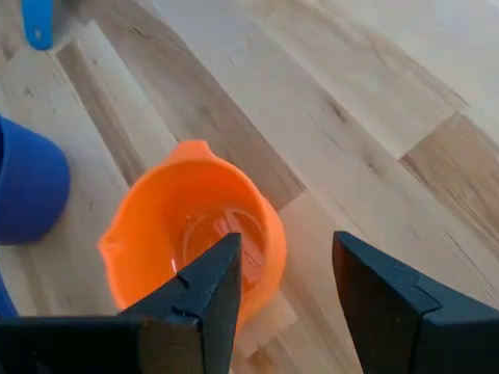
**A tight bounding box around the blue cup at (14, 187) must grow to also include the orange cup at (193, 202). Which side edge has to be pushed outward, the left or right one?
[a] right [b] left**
[a]

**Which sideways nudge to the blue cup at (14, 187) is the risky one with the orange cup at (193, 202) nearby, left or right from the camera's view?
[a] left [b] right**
[b]

